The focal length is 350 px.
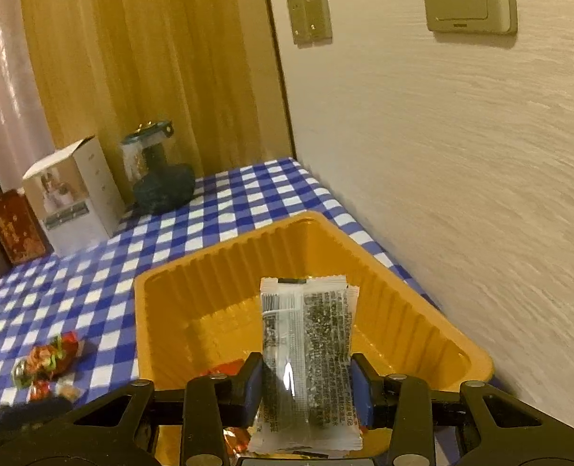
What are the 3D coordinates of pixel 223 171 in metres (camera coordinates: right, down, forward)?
(-0.139, -0.137, 0.762)

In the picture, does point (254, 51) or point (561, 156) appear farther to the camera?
point (254, 51)

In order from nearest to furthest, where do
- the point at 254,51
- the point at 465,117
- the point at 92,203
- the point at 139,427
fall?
the point at 139,427 → the point at 465,117 → the point at 92,203 → the point at 254,51

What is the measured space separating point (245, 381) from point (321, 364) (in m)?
0.040

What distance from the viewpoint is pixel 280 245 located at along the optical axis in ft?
1.259

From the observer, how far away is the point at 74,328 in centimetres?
39.9

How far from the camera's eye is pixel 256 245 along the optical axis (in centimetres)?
37.6

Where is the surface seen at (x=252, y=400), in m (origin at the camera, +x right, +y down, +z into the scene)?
(-0.011, 0.050, 0.097)

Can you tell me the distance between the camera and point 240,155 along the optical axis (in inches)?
29.76

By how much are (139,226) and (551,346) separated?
638mm

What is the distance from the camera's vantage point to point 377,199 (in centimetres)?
41.4

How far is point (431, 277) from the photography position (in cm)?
32.5

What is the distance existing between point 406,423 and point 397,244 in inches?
13.42

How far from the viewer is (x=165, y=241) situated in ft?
1.804

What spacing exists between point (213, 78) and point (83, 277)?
450 millimetres

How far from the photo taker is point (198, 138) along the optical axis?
713mm

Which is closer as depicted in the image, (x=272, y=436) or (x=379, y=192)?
(x=272, y=436)
